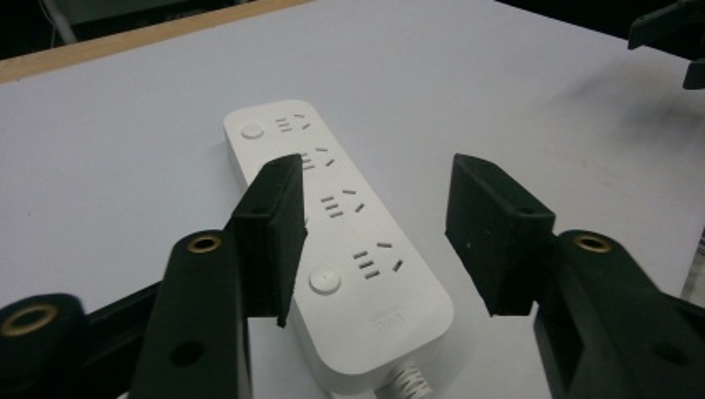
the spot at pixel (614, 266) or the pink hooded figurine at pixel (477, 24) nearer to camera This image doesn't seem to have a pink hooded figurine in it.
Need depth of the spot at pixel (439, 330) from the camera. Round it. 16 cm.
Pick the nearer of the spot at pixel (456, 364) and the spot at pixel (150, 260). The spot at pixel (456, 364).
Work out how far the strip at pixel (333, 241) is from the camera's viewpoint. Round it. 19 cm.
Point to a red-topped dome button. I don't see any red-topped dome button in this image.
